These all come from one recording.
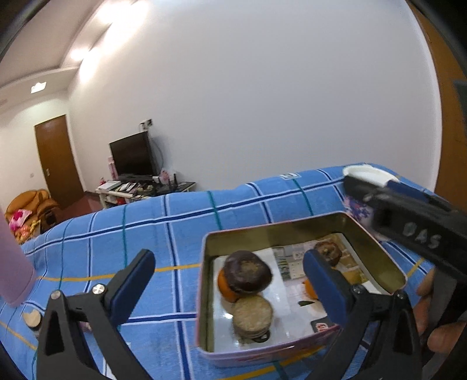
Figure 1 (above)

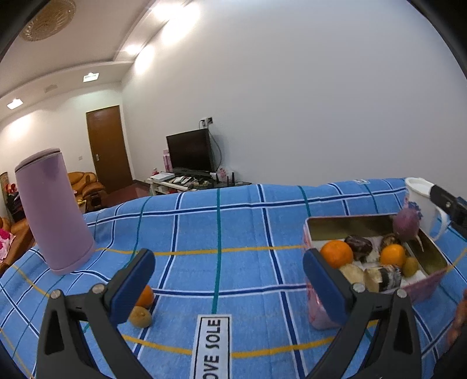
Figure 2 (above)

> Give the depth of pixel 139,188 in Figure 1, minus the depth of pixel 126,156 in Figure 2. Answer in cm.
-223.6
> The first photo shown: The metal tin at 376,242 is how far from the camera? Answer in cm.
14.7
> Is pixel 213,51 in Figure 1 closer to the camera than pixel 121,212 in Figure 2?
No.
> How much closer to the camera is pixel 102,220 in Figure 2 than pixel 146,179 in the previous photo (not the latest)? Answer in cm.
127.0
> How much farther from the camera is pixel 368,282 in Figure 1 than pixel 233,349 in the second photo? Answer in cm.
2.5
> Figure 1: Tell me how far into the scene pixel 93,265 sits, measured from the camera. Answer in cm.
21.7
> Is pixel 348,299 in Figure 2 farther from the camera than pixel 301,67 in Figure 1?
No.
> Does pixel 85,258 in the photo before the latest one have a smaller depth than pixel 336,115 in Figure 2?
Yes.
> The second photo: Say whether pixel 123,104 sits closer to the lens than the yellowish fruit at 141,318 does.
No.
